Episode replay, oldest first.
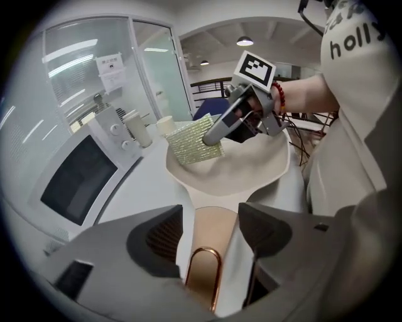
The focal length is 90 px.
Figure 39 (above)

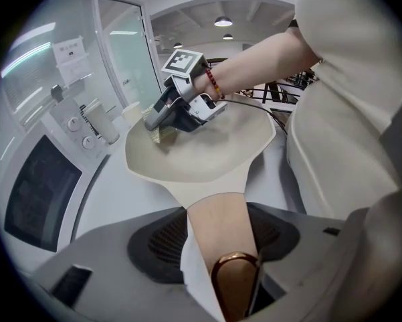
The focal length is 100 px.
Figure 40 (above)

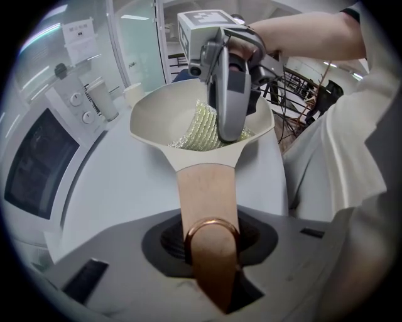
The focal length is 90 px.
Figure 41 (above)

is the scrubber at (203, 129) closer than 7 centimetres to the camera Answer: no
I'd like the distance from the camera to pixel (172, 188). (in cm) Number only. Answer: 16.0
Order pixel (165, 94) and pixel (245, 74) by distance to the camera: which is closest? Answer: pixel (245, 74)
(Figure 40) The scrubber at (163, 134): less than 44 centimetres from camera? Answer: yes
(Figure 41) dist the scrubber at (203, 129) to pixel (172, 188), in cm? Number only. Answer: 12.2
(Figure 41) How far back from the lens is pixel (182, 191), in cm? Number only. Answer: 8.2
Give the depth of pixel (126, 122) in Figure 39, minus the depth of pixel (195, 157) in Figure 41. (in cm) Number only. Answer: 26.3
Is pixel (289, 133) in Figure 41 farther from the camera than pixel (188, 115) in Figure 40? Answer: yes
